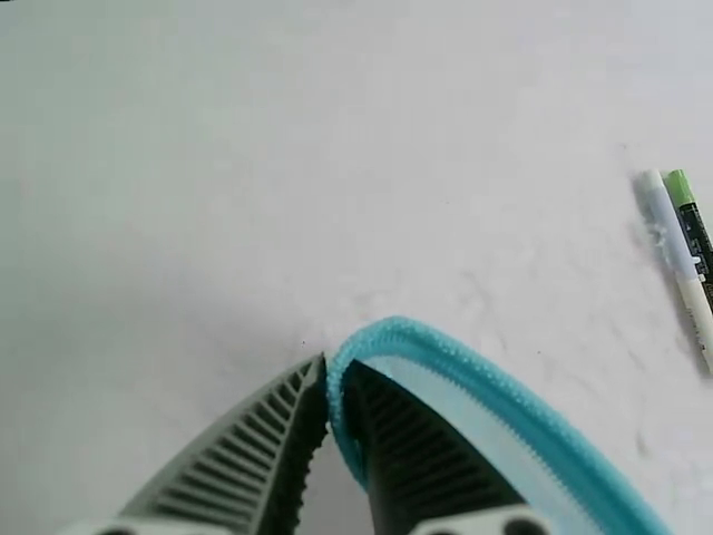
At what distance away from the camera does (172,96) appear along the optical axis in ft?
1.210

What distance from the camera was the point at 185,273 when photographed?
0.336 meters

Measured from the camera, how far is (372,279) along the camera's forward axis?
1.085 ft

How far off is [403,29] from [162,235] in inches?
9.12

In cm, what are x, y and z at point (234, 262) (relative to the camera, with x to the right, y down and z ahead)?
(-8.2, -0.3, 33.7)

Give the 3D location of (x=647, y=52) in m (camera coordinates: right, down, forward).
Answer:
(0.211, -0.155, 0.366)

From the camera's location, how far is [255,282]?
33.3 cm

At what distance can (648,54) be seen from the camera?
1.199ft

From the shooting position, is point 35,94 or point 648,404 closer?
point 648,404

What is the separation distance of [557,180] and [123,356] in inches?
12.19

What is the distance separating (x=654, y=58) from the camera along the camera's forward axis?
36.4 centimetres

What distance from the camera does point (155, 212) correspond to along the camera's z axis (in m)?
0.347

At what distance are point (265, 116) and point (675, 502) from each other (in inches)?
14.12

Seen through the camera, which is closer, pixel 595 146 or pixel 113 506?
pixel 113 506

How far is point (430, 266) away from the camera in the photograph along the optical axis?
33.1cm

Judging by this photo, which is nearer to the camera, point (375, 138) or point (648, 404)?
point (648, 404)

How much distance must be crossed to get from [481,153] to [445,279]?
3.71 inches

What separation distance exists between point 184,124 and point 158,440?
21.6 centimetres

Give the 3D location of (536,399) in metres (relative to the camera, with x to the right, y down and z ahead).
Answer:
(0.107, 0.079, 0.302)

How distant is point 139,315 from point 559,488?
27.0 cm

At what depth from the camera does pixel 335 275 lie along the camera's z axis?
332 millimetres
